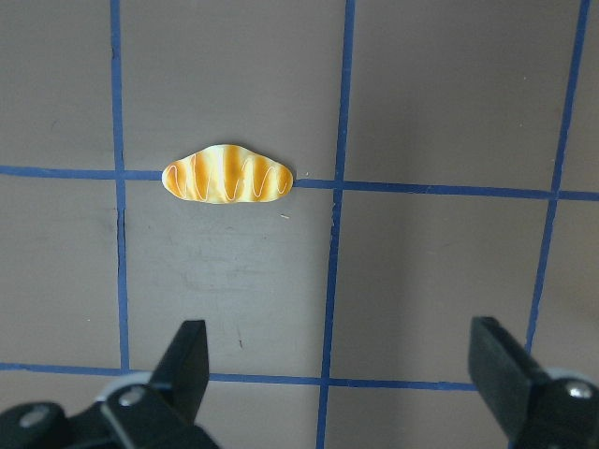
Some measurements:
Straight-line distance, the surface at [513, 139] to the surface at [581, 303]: 205 millimetres.
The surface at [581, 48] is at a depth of 438 millimetres.
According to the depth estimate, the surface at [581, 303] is 493 millimetres from the camera.
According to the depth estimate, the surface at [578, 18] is 432 millimetres from the camera.
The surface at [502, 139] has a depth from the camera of 456 millimetres.
